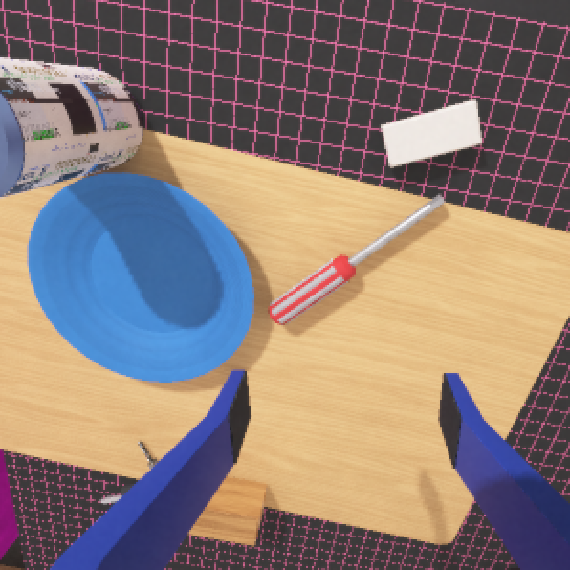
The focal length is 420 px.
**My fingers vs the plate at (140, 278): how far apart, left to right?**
left: 0.17 m

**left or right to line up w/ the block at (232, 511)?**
left

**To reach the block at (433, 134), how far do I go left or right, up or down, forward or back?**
right: 0.06 m; up: 0.08 m; forward: 0.16 m

